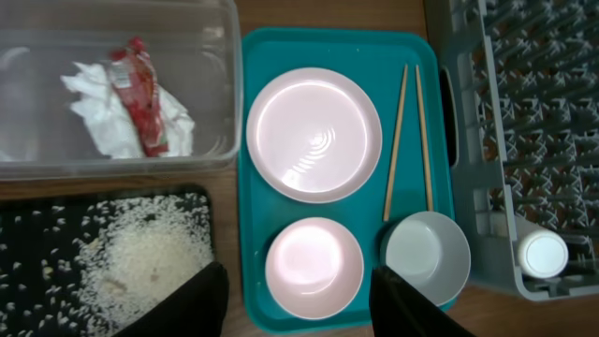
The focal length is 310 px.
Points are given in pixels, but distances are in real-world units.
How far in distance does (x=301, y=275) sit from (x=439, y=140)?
11.07 inches

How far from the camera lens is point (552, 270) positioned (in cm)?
35.1

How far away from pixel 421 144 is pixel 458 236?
0.462 ft

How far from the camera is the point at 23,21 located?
34.1 cm

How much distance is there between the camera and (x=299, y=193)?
40.8 cm

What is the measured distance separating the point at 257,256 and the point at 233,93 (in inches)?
8.35

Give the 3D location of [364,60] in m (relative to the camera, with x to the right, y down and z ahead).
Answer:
(0.097, -0.165, 0.460)

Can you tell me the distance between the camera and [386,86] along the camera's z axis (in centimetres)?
46.1

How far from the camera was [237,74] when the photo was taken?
324 mm

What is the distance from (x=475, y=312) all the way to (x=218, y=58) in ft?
1.71

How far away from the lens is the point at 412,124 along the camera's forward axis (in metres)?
0.46

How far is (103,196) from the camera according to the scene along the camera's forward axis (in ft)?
1.24

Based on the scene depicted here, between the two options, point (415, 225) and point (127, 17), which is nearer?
point (127, 17)

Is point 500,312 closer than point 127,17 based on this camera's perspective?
No

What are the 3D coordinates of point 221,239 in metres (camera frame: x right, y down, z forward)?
(-0.104, 0.092, 0.398)

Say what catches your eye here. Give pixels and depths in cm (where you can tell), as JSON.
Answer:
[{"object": "red wrapper", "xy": [141, 97], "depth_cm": 36.0}, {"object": "clear tub", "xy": [37, 159]}, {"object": "black tray", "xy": [28, 235], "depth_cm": 35.7}]

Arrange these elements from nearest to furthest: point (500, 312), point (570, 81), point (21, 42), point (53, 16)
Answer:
point (53, 16), point (21, 42), point (500, 312), point (570, 81)

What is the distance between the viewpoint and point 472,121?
0.41 metres
